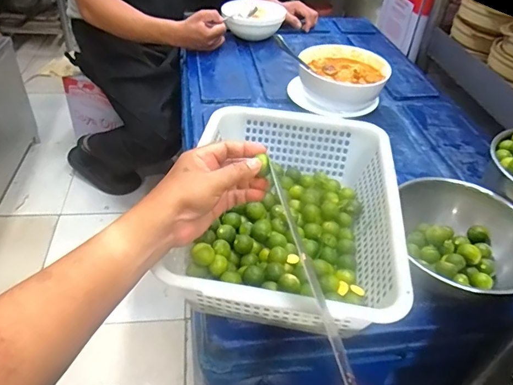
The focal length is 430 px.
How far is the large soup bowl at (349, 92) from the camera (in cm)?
91.3
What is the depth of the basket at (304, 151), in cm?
56.0
